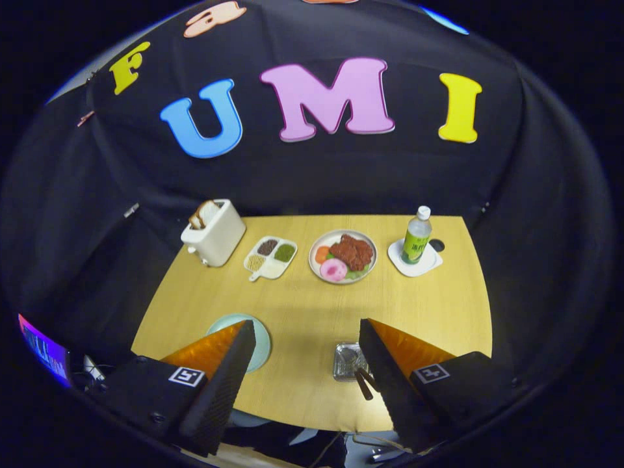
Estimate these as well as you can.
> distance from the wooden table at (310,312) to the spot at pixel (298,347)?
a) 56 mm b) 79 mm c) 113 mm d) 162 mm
c) 113 mm
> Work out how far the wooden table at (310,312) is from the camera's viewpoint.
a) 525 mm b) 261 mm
a) 525 mm
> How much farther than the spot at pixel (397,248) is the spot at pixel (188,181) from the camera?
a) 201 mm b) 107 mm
a) 201 mm
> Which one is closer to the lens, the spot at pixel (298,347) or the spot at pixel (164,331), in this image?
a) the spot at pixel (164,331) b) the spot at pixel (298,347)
b) the spot at pixel (298,347)
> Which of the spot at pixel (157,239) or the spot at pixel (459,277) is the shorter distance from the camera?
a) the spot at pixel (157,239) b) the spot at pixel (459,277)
b) the spot at pixel (459,277)
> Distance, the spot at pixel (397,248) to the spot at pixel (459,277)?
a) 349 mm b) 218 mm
b) 218 mm
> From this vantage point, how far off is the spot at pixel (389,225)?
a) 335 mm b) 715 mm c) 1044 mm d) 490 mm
b) 715 mm
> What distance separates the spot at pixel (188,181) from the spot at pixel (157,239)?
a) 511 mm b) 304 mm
a) 511 mm
